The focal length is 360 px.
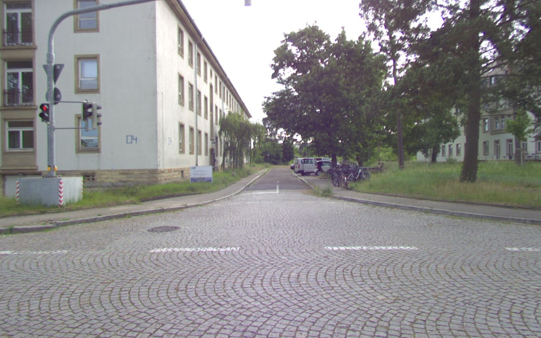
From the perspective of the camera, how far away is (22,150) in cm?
2143

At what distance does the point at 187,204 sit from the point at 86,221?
3.92 m

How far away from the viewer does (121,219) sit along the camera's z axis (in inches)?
415

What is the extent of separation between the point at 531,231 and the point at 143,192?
53.3ft

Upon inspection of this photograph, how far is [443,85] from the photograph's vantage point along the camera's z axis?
1277cm

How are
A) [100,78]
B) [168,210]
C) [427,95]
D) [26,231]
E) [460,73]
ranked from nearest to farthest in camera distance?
[26,231] < [168,210] < [460,73] < [427,95] < [100,78]

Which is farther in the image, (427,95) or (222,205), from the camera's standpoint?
(427,95)

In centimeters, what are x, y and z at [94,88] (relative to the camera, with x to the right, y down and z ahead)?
(-1195, -532, 2414)

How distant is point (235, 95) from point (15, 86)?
118 ft

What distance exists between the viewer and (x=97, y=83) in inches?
826

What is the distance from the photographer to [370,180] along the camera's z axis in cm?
2078

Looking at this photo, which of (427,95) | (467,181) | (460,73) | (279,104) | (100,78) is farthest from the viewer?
(279,104)

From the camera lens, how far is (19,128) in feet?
70.3

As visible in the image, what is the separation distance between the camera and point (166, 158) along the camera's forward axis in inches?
897

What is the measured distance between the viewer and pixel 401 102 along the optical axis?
1248 cm

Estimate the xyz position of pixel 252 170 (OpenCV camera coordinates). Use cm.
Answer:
(-250, 14, 4869)

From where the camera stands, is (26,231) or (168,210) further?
(168,210)

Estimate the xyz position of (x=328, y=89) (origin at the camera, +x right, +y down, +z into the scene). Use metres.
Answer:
(4.69, -6.30, 29.36)

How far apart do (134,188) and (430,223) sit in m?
15.5

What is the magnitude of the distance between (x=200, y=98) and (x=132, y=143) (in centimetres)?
1271

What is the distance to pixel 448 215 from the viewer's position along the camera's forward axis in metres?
9.88

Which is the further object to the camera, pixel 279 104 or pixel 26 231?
pixel 279 104

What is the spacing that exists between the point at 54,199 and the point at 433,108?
13185 millimetres
